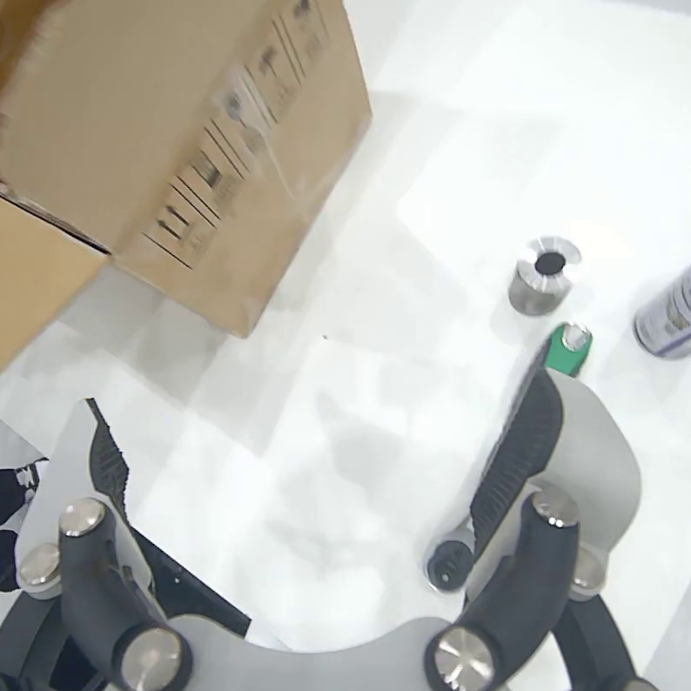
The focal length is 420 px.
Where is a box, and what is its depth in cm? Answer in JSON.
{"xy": [137, 86], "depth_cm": 17.8}
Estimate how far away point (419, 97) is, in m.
0.375
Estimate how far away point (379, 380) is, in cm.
33.7
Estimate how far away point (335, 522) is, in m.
0.324
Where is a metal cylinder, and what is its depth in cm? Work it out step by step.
Position in the image: (544, 274)
Endpoints: (516, 267), (572, 285)
Span in pixels = √((572 − 516)² + (285 − 267)²) = 59 px
Physical span ≈ 3.6 cm
Depth = focal length × physical span / span in pixels = 420 × 3.6 / 59 = 25.6 cm
